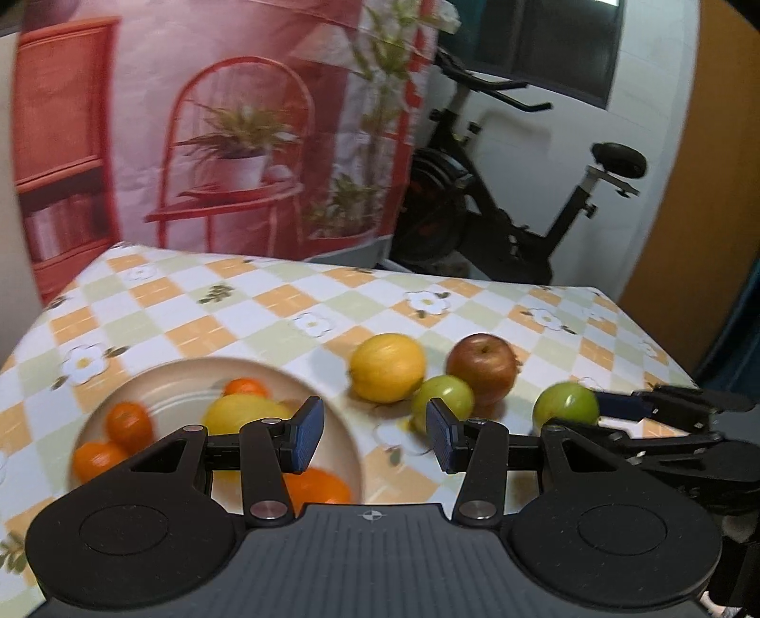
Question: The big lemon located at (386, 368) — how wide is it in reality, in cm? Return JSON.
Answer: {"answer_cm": 5.8}

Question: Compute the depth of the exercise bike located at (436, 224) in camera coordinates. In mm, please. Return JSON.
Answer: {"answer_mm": 1360}

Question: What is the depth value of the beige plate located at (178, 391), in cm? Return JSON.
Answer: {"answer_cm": 23.4}

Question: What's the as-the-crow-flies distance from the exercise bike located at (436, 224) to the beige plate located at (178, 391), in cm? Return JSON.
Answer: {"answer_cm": 127.1}

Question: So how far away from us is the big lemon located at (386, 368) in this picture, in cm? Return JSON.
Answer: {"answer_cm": 25.8}

